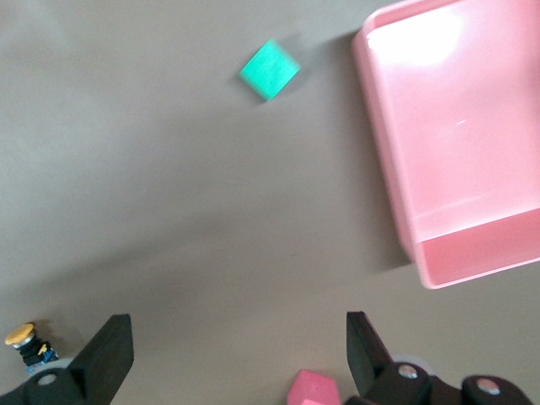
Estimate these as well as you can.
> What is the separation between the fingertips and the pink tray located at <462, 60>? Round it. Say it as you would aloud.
forty-five centimetres
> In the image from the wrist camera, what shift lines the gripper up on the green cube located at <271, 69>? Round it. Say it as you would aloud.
right: two centimetres, up: sixteen centimetres
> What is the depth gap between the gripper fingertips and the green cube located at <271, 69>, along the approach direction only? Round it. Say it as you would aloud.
twenty-seven centimetres
